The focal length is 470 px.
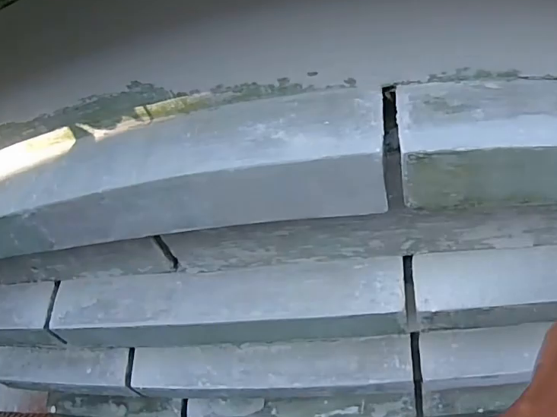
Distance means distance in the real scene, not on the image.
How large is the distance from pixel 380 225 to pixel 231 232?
0.613ft

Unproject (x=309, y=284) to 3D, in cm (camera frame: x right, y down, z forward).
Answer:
(4.1, 9.9, 61.6)

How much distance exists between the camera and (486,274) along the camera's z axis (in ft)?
1.79

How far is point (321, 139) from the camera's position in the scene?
37.5 cm

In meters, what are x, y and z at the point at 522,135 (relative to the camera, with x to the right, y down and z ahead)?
(0.183, -0.061, 0.323)

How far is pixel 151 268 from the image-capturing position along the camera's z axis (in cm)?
69.3

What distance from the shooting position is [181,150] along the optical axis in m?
0.42

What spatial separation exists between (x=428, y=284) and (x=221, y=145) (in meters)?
0.32

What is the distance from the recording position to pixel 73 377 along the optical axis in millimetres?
954

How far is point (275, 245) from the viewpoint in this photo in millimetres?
610

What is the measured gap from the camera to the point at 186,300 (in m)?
0.66

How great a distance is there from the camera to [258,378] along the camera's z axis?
0.85 m

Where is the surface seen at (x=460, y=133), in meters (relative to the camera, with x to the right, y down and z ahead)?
(0.137, -0.060, 0.339)

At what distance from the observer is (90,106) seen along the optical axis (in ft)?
1.51
